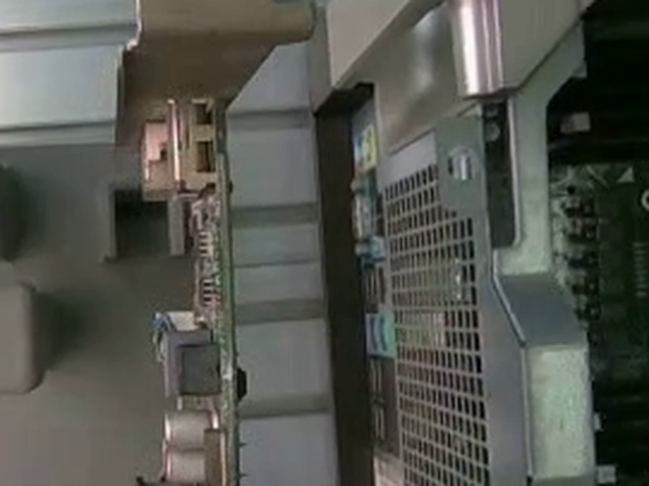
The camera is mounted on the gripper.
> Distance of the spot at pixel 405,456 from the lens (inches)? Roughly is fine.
13 inches
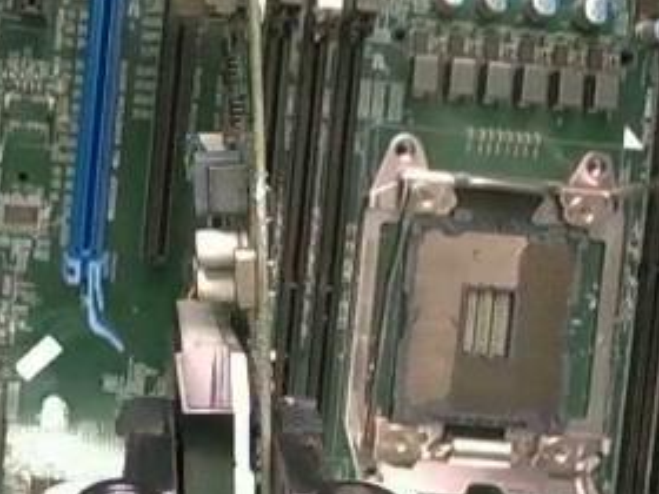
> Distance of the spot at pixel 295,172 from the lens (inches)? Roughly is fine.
10 inches
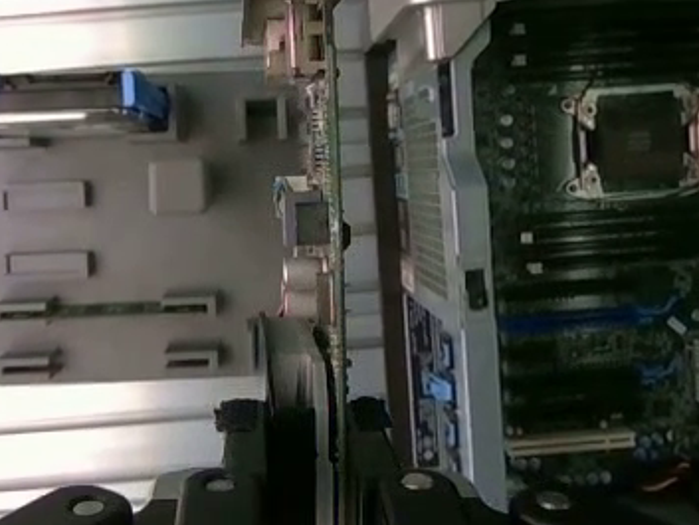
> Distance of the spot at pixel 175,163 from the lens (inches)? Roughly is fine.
15 inches
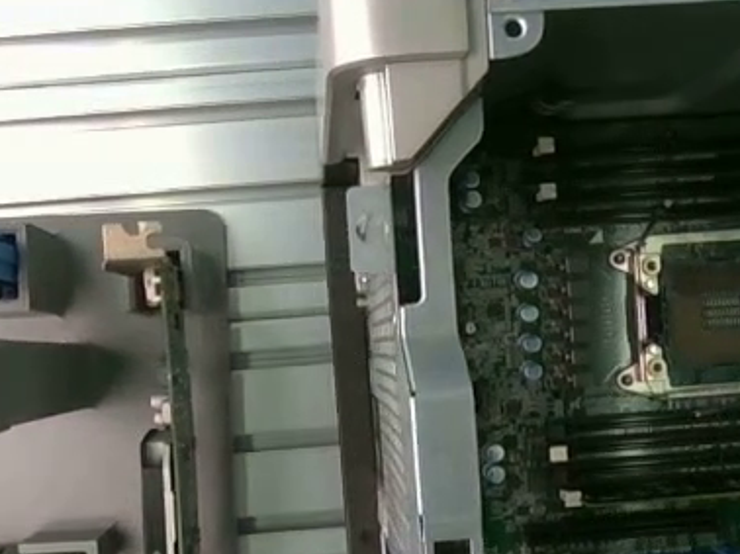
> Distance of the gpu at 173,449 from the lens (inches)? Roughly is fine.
11 inches
